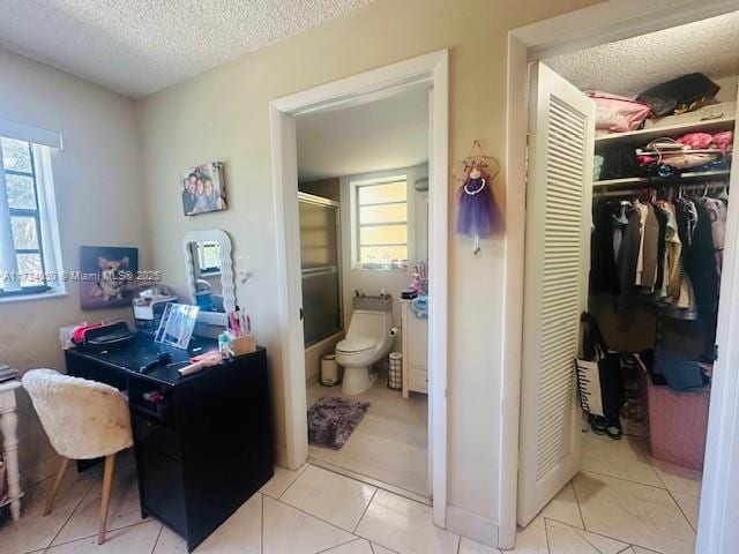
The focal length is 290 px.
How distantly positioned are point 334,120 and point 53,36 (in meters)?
1.43

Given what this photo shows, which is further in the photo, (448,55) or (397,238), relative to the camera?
(397,238)

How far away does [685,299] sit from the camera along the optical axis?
1.68m

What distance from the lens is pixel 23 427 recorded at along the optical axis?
163 cm

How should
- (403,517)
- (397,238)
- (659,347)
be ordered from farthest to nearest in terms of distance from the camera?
(397,238) > (659,347) > (403,517)

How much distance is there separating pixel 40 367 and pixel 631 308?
390 cm

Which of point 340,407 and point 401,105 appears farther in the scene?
point 340,407

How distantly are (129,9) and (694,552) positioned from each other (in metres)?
3.30

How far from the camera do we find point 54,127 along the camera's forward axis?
1.72 m

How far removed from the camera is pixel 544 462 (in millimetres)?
1414

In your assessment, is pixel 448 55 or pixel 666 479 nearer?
pixel 448 55

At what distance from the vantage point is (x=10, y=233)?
1605 mm

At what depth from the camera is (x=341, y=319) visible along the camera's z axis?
138 inches

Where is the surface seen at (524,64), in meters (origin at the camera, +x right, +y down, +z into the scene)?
(0.57, -0.79, 1.08)

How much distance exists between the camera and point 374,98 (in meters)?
1.38

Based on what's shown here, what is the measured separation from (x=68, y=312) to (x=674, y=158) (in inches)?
148

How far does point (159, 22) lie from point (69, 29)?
46 cm

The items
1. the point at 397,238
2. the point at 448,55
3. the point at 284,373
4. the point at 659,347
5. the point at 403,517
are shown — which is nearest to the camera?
the point at 448,55

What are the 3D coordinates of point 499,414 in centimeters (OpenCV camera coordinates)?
(54, 57, 122)

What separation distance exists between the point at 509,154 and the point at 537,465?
141 cm

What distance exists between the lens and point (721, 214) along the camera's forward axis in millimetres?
1620

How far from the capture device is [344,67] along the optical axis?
1368mm

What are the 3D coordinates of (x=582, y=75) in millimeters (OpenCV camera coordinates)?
(1263, -1195, 1733)
